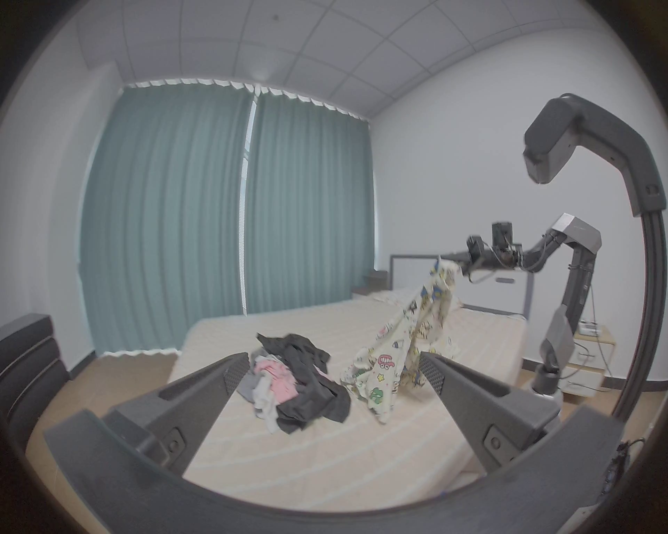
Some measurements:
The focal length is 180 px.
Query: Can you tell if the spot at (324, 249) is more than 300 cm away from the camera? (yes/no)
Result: No.
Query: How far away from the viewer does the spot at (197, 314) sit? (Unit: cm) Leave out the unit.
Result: 135.7
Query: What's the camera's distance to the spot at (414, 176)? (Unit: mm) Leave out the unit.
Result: 1749
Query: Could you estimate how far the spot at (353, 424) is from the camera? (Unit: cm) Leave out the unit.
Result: 40.1
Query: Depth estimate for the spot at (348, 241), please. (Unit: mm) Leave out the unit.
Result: 2165
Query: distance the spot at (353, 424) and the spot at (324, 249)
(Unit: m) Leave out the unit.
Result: 1.727
